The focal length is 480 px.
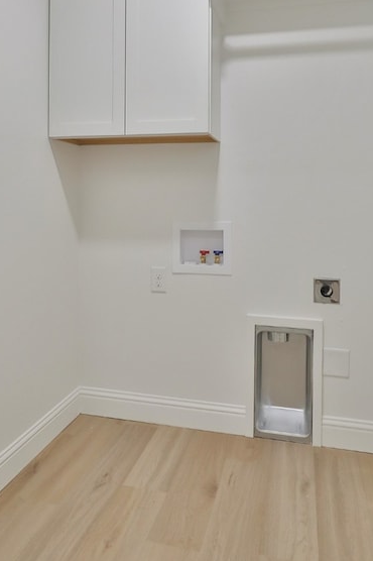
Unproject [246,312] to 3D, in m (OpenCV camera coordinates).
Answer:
(0.29, 0.15, 2.39)

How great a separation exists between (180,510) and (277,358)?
2.94 feet

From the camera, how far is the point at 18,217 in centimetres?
196

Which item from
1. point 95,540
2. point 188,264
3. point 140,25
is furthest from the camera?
point 188,264

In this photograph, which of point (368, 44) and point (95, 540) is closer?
point (95, 540)

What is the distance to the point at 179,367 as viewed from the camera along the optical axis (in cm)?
251

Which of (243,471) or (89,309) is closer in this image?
(243,471)

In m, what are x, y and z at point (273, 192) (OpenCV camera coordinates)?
(0.41, -0.43, 2.28)

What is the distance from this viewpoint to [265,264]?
2336 millimetres

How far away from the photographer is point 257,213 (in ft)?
7.57

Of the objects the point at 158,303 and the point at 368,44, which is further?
the point at 158,303

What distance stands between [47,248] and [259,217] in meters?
1.02

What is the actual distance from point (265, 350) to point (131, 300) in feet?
2.38

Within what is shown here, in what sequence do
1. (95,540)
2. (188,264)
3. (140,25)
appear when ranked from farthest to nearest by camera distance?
1. (188,264)
2. (140,25)
3. (95,540)

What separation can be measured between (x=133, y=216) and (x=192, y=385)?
0.91 metres

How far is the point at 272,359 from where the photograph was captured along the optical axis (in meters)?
2.48

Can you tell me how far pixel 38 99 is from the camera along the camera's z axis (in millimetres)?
2061

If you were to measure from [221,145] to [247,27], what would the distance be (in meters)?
0.57

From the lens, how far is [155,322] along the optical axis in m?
2.51

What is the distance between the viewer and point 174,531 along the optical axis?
176 centimetres

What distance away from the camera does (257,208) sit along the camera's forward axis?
230cm

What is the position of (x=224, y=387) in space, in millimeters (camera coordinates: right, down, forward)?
(184, 523, 2463)

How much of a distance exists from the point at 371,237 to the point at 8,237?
5.21 feet
